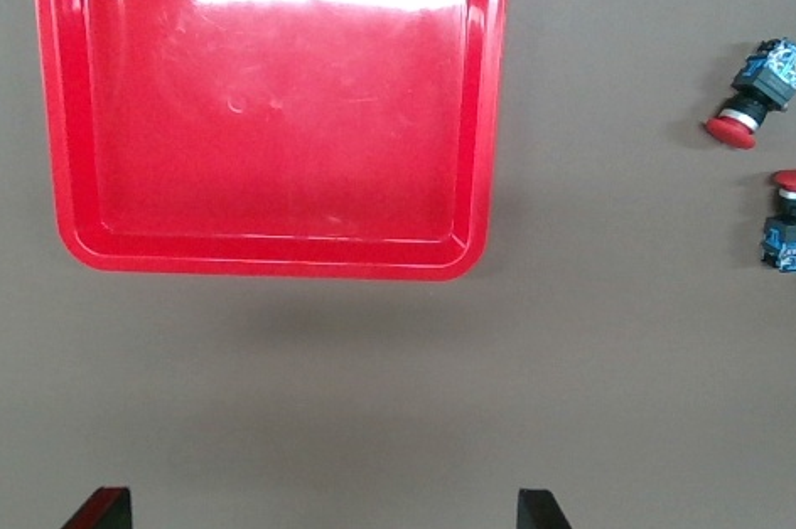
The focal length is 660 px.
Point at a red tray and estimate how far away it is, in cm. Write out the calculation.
Location: (270, 80)
Edges: (43, 83), (497, 101)
Span in the image = sqrt((497 - 43)^2 + (101 - 83)^2) = 454 px
Physical span ≈ 33.2 cm
Distance from the camera = focal length * physical span / span in the image = 660 * 33.2 / 454 = 48.3 cm
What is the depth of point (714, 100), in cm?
51.3
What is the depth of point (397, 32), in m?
0.494
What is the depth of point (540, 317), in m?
0.565
